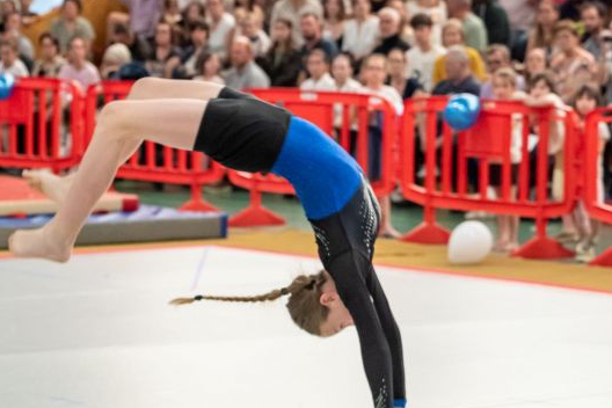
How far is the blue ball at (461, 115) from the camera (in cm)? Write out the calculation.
Edges: (461, 93), (461, 131)
Actual span: about 24.9 cm
Apparent span = 131 - 93 = 38 px
Focal length: about 1670 px
Depth = focal length * actual span / apparent span = 1670 * 24.9 / 38 = 1094.3 cm
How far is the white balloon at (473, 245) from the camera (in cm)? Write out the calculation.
Edges: (447, 242), (494, 242)
Actual span: about 28.8 cm
Apparent span = 494 - 447 = 47 px
Depth = focal length * actual span / apparent span = 1670 * 28.8 / 47 = 1023.3 cm
